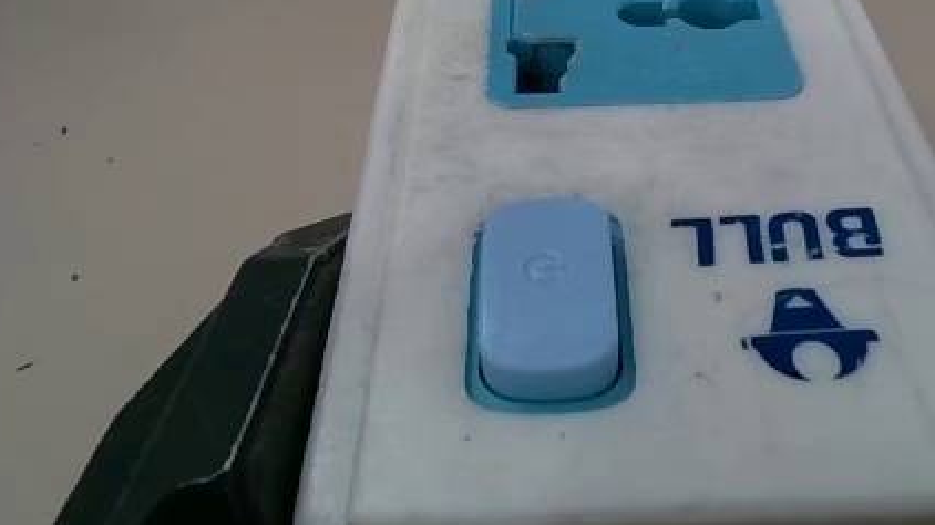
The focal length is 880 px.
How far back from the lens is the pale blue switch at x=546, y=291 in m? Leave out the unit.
0.067
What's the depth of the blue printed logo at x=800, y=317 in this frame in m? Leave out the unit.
0.068
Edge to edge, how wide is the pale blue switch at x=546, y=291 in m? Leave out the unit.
0.011
